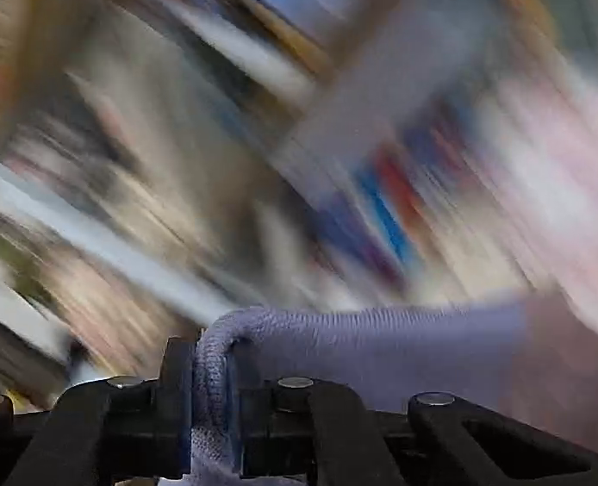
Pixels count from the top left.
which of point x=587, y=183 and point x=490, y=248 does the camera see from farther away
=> Point x=490, y=248.
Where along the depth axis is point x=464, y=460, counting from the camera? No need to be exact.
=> 75 millimeters.
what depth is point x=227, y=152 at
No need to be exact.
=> 654 millimeters.
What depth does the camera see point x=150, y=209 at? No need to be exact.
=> 710 millimeters.
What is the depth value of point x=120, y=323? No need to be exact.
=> 855 millimeters.
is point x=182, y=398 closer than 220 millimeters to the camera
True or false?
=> True.
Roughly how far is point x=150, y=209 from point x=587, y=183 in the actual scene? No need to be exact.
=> 474 millimeters.
